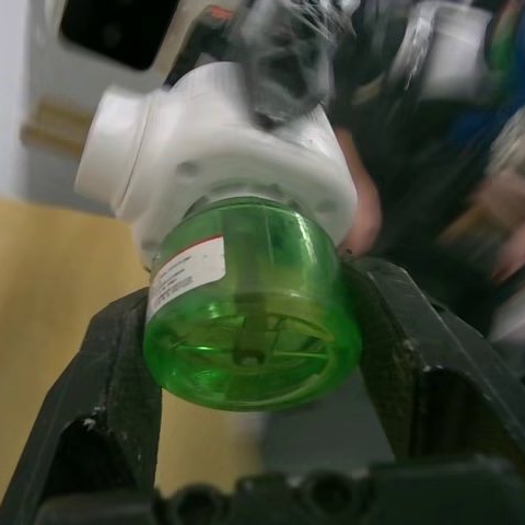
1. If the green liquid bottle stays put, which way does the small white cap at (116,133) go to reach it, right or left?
Right
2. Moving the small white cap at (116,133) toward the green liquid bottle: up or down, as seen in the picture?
Down
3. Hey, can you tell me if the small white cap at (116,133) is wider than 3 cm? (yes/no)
No
